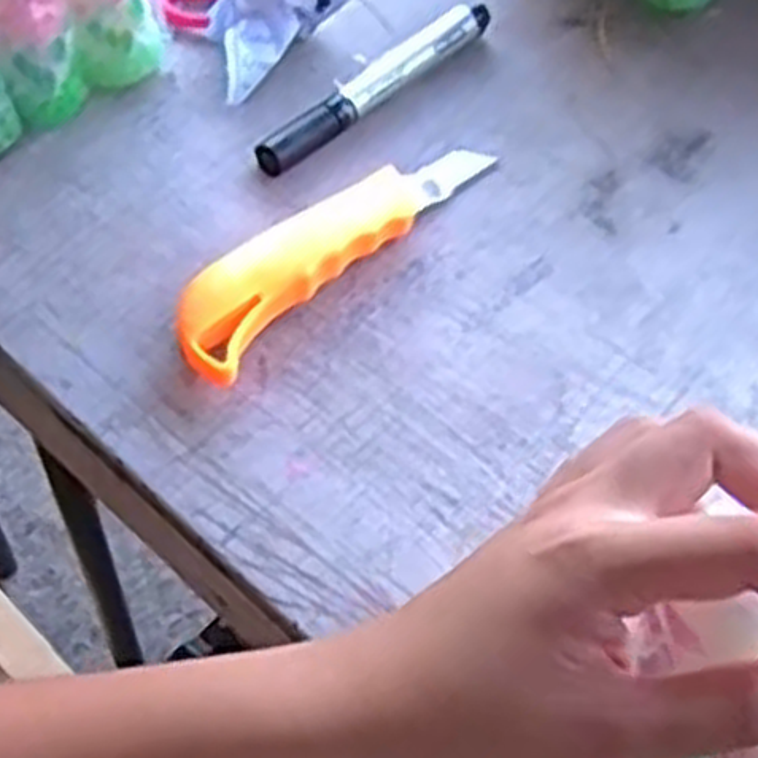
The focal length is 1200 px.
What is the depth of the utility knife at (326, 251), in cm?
50.1
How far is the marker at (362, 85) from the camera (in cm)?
54.7
